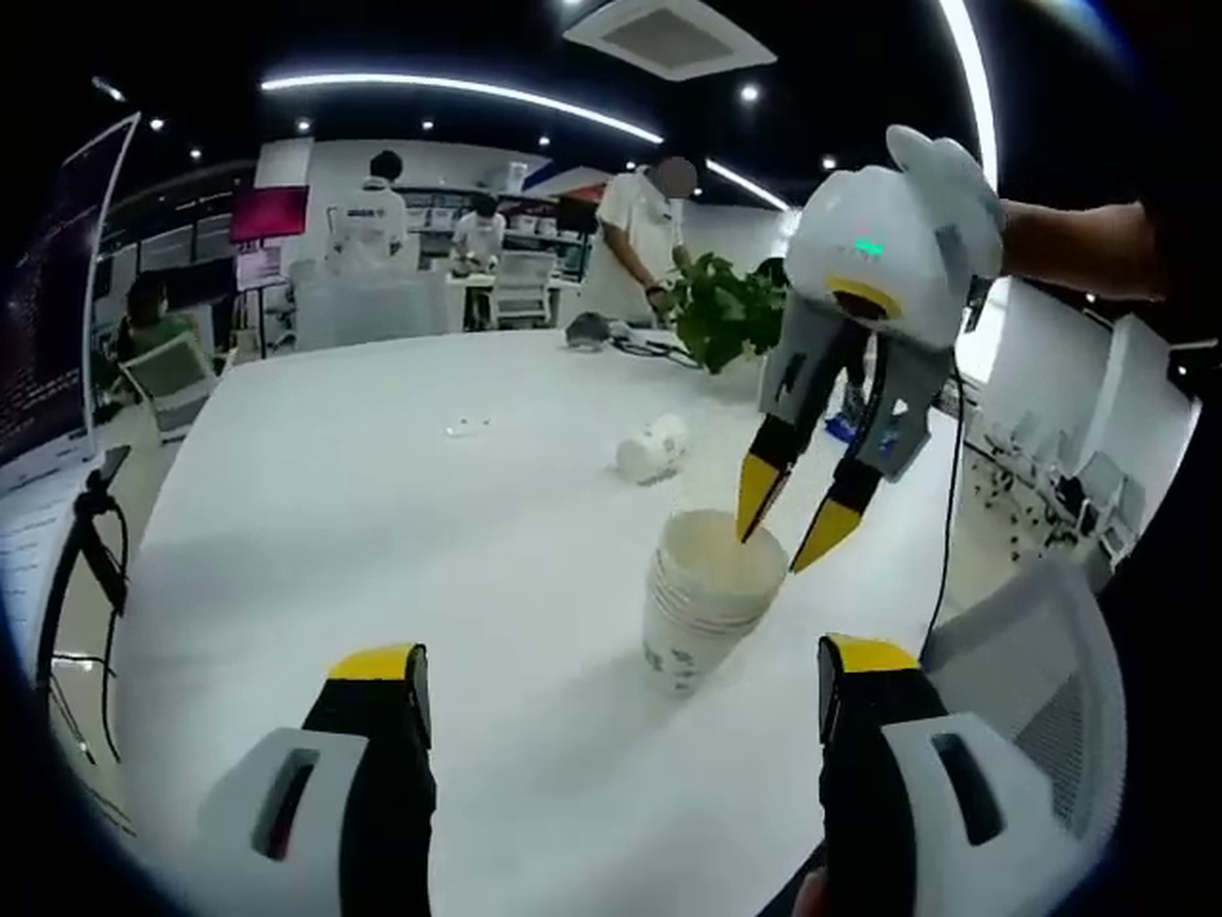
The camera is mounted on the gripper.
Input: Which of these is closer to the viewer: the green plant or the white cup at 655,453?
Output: white cup
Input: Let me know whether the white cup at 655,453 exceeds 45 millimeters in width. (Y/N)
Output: Y.
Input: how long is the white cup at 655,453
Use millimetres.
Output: 97
